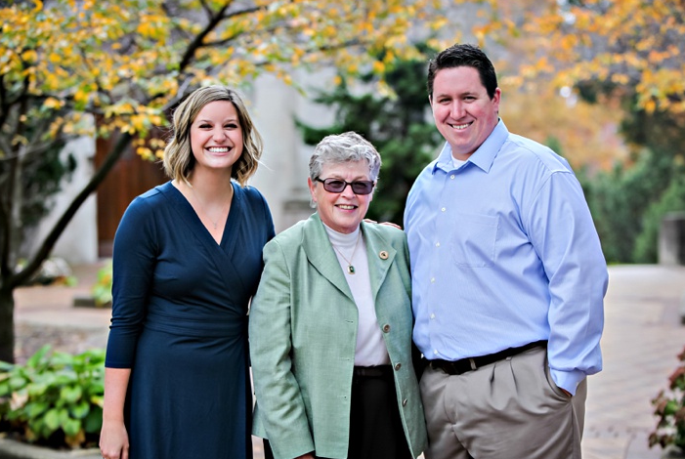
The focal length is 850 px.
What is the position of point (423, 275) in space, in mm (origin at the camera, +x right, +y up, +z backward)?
(281, -161, -2929)

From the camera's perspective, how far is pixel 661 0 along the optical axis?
841 cm

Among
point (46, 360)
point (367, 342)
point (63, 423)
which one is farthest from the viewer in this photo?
point (46, 360)

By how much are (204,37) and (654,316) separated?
25.4 ft

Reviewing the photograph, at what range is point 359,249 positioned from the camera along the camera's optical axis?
9.69ft

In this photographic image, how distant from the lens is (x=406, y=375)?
285cm

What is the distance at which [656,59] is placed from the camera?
372 inches

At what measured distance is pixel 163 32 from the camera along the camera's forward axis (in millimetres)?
5562

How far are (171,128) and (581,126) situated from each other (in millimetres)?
27521

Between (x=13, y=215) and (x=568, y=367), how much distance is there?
5.29 m

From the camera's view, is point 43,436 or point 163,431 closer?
point 163,431

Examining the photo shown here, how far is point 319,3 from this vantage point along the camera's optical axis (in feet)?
21.5

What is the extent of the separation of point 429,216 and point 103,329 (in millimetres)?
7286

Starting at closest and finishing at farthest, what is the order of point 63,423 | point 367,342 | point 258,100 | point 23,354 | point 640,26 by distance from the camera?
1. point 367,342
2. point 63,423
3. point 23,354
4. point 640,26
5. point 258,100

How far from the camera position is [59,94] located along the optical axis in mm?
5926

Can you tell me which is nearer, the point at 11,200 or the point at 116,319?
the point at 116,319

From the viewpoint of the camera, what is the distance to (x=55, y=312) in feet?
37.3

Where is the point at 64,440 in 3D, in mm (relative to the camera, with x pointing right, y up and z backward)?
(-1605, -1224, -4914)

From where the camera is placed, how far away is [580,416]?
2863 millimetres

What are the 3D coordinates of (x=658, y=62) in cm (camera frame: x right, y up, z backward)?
(374, 199, -999)

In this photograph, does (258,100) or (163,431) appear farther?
(258,100)

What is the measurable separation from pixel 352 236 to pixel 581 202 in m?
0.78

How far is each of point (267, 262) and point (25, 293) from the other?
39.6 feet
